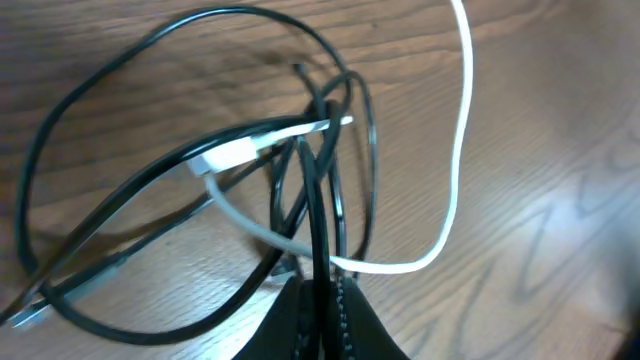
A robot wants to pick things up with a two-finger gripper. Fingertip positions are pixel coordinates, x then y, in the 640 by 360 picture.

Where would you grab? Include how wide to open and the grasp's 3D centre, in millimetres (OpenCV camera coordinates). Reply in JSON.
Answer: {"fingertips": [[358, 300], [368, 234]], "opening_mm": 46, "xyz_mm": [29, 60, 228]}

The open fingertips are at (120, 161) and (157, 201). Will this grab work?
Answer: Yes

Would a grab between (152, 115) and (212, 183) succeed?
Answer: Yes

